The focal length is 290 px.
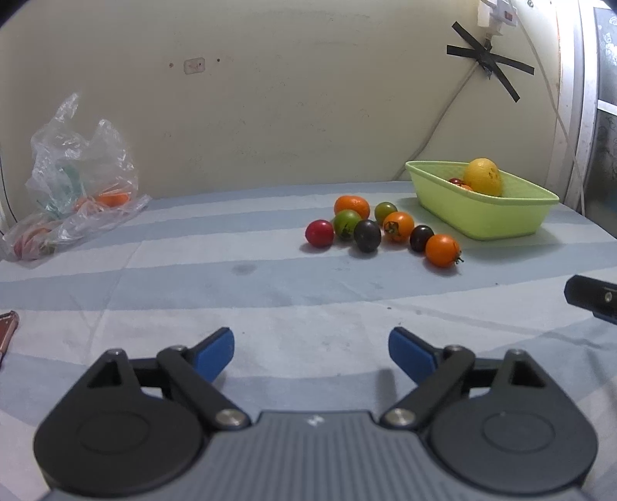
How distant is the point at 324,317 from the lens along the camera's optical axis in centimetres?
19.2

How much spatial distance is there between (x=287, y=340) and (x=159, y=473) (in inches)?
5.55

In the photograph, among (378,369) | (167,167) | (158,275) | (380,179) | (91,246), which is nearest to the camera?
(378,369)

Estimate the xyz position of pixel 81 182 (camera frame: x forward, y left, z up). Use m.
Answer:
(0.337, 0.378, 0.133)

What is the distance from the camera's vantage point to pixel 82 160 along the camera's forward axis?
32.8 cm

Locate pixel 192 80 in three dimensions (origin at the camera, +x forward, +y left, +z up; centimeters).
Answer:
(34.5, 18.8, 28.3)

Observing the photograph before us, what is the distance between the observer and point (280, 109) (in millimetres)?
396

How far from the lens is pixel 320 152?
17.48 inches

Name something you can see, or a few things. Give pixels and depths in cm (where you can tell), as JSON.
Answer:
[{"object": "green basket", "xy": [498, 218], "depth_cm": 24.9}, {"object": "yellow lemon", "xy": [483, 182], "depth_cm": 33.6}, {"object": "clear plastic bag", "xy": [73, 181]}]

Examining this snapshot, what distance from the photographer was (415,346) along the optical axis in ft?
0.373

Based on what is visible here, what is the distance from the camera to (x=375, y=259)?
0.811 feet

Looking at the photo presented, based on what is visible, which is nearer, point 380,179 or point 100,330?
point 100,330

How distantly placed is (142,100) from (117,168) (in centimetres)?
11.8

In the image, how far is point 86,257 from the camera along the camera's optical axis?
0.271m

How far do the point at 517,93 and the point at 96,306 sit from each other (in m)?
0.743

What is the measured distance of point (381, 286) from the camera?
0.216 m

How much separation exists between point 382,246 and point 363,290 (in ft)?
0.232

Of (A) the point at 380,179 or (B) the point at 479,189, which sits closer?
(B) the point at 479,189
